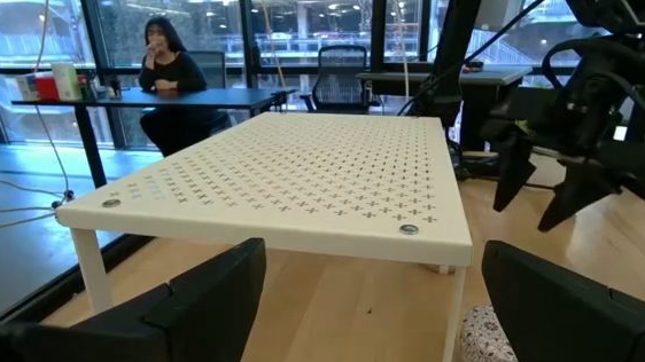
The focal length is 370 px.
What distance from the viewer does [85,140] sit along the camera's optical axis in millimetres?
2823

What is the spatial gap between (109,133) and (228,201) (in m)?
4.170

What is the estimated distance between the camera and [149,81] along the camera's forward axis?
111.52 inches

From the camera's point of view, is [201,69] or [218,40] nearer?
[201,69]

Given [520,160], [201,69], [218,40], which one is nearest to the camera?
[520,160]

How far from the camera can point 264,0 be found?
339.0 cm

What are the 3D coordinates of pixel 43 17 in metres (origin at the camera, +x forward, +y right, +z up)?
(3.589, -2.601, 1.523)

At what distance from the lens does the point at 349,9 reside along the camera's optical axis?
3.304m

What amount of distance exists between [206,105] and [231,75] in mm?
1618

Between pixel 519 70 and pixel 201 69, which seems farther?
pixel 201 69

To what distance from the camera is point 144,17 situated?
3.558 metres

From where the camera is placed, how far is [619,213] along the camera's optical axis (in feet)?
1.808

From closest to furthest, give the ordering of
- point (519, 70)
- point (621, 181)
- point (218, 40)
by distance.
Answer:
1. point (621, 181)
2. point (519, 70)
3. point (218, 40)

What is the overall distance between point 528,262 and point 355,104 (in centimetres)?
315.3

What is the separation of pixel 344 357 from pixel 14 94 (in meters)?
3.169

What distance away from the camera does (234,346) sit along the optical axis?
0.279 feet

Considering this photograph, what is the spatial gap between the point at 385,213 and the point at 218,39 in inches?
146.35

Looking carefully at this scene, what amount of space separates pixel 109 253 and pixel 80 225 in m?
0.265

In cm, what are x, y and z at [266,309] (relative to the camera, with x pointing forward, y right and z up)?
(37.3, -5.6, -13.0)

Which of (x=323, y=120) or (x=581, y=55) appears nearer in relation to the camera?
(x=581, y=55)

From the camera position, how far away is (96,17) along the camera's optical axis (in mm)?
3605

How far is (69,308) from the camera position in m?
0.380

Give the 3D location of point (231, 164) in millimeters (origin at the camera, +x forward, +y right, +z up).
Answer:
(308, -74, 13)
